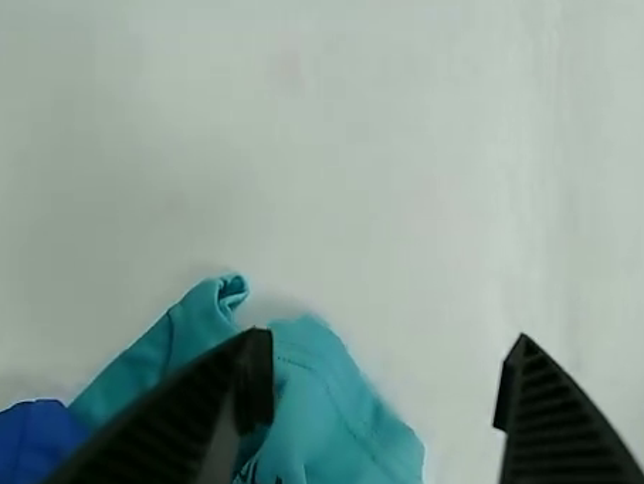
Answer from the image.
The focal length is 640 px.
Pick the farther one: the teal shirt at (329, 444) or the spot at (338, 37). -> The spot at (338, 37), by depth.
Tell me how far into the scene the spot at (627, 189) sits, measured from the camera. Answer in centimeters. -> Approximately 26 cm.
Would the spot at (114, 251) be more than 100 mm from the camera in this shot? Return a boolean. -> True
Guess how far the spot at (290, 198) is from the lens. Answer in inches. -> Maybe 11 in.
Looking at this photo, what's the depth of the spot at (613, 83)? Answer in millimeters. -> 262 mm, roughly.
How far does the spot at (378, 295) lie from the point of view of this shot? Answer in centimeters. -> Around 28 cm.
